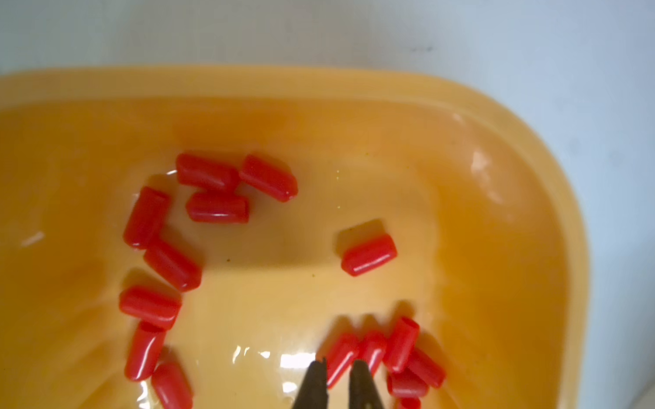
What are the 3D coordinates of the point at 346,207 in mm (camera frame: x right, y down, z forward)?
(8, 1, 127)

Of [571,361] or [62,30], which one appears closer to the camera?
[571,361]

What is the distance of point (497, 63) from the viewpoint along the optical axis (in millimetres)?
125

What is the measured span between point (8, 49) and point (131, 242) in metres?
0.082

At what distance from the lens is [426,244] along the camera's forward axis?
0.427 feet

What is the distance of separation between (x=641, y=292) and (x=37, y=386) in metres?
0.262

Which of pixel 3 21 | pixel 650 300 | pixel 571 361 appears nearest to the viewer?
pixel 571 361

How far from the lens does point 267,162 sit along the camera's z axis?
0.121m

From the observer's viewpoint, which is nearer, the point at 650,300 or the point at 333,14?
the point at 333,14

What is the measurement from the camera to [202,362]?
135 millimetres

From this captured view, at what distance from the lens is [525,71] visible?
0.126 metres

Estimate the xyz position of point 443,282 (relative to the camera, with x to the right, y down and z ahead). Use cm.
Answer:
(5.2, 3.3, 12.8)

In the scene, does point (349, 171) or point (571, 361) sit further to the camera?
point (349, 171)

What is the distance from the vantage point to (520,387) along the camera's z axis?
88 mm

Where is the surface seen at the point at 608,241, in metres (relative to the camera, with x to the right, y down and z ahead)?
(0.140, 0.017, 0.139)

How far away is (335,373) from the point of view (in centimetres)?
13.3

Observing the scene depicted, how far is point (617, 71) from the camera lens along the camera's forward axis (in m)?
0.128

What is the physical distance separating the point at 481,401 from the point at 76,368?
15.3 cm

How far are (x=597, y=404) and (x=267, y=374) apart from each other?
0.595 feet

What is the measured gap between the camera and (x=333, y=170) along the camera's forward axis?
0.124 m

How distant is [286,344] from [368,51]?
12.6cm

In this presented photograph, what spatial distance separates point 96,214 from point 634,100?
0.236 m

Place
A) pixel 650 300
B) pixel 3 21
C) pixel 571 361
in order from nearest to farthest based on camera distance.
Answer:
pixel 571 361, pixel 3 21, pixel 650 300
